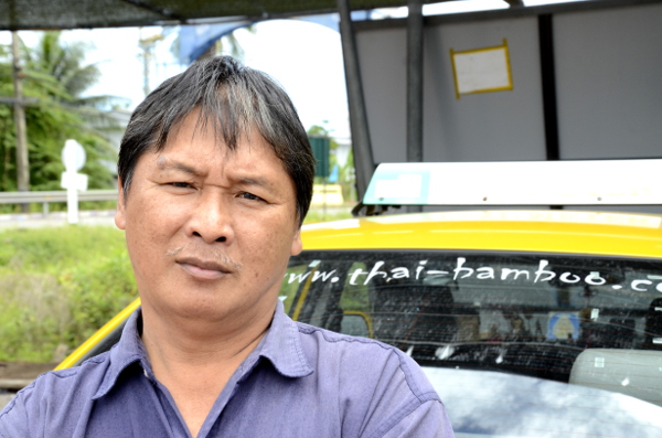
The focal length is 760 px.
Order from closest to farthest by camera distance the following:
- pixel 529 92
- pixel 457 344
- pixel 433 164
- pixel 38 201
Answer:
pixel 457 344 → pixel 433 164 → pixel 529 92 → pixel 38 201

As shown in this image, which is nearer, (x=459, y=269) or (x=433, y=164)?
(x=459, y=269)

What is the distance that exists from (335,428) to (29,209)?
23.8 meters

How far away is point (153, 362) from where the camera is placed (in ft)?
4.14

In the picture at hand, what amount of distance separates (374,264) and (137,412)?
1.18m

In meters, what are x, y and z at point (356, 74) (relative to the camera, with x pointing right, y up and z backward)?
(0.18, 0.98, -5.19)

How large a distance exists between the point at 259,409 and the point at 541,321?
1073 millimetres

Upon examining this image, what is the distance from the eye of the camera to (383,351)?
3.91ft

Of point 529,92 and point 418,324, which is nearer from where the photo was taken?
point 418,324

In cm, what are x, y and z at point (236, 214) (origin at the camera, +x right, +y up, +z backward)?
(-14, 1, -117)

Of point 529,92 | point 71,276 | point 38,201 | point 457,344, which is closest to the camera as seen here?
point 457,344

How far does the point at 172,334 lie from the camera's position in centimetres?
122

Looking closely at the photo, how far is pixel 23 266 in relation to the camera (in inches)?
456

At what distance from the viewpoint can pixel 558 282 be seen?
2.02m

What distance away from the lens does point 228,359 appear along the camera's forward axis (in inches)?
48.6

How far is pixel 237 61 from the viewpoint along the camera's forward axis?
1322 mm

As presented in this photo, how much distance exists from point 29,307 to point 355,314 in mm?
6376

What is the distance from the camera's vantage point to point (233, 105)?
1.20 meters

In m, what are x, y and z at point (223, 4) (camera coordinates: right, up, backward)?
(-0.87, 1.73, -6.16)

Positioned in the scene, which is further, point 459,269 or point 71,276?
point 71,276

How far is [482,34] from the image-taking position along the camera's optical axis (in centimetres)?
498

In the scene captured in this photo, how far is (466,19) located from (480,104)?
574 mm

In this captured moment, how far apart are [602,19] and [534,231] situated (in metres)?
2.95
